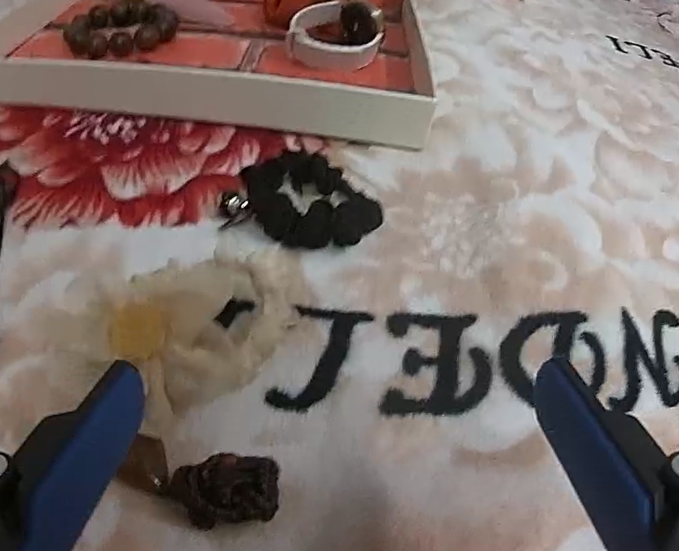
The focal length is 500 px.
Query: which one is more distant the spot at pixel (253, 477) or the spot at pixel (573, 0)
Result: Farther: the spot at pixel (573, 0)
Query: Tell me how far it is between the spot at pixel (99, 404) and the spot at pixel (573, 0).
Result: It's about 77.8 cm.
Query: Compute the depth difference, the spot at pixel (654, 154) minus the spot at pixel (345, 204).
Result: Around 8.4 cm deeper.
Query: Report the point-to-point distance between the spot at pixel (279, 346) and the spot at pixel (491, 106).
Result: Straight line: 23.3 cm.
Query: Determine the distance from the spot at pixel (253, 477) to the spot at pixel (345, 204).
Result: Around 13.1 cm, point to point.
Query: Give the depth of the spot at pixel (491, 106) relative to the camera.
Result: Roughly 32.0 cm.
